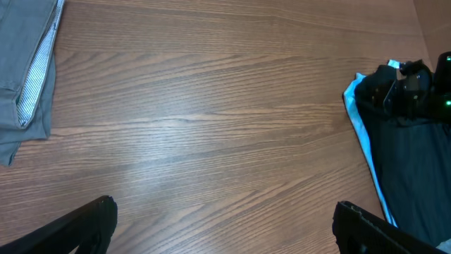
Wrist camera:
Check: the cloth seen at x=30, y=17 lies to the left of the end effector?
yep
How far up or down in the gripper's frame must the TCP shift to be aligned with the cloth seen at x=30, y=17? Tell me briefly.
Move the gripper 7.1 cm up.
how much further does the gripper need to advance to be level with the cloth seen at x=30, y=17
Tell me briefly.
Around 26.2 cm to go.
